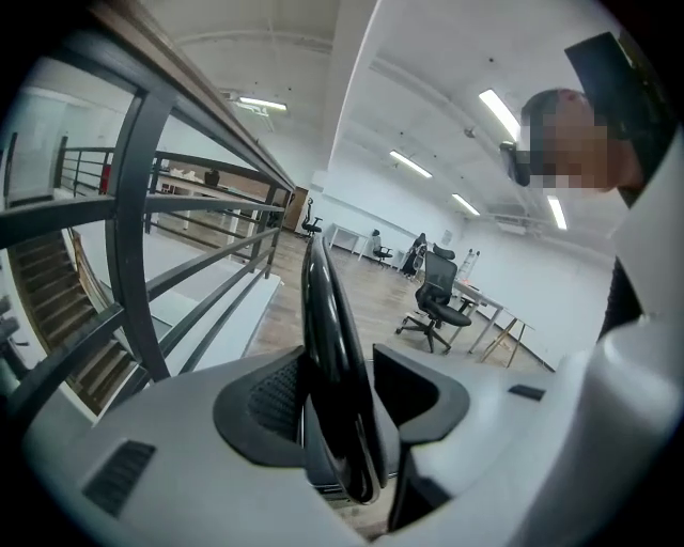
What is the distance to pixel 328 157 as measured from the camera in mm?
3176

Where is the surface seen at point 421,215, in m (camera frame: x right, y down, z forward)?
(2.747, -1.945, 5.174)

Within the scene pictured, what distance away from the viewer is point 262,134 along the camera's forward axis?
3.62 metres

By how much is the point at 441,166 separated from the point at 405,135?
1361mm

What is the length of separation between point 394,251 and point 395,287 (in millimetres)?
2454

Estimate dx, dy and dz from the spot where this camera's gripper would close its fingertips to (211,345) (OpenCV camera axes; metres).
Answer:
(-0.708, 0.346, 0.563)

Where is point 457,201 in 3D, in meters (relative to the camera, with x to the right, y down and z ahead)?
(4.296, -2.600, 5.037)

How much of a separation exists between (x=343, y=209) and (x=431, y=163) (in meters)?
2.90

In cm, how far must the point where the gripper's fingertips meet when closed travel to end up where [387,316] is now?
206.2

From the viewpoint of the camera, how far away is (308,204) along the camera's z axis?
14.324ft

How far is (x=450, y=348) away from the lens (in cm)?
163.3

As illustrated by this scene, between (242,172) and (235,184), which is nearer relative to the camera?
(242,172)

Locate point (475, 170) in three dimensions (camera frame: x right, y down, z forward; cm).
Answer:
(329.0, -250.9, 297.5)

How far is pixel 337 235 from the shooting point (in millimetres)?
5194

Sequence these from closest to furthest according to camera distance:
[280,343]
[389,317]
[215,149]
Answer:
[280,343] < [389,317] < [215,149]

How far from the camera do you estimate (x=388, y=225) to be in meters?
5.25

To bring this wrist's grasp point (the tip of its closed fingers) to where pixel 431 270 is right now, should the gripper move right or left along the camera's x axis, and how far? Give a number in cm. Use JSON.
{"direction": "right", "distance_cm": 107.8}

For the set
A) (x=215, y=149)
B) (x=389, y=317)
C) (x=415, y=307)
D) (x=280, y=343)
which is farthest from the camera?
(x=215, y=149)

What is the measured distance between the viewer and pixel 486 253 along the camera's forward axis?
171.75 inches

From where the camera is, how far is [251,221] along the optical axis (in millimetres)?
1335

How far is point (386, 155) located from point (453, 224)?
3.68 meters

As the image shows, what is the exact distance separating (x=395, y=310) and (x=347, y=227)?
3503 mm

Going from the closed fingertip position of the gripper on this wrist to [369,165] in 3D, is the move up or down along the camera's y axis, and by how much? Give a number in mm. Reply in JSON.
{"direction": "up", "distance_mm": 3306}

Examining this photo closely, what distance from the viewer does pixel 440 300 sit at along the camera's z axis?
74.20 inches

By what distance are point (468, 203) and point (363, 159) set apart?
11.128 ft

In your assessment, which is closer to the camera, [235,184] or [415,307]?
[415,307]

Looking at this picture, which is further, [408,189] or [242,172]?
[408,189]
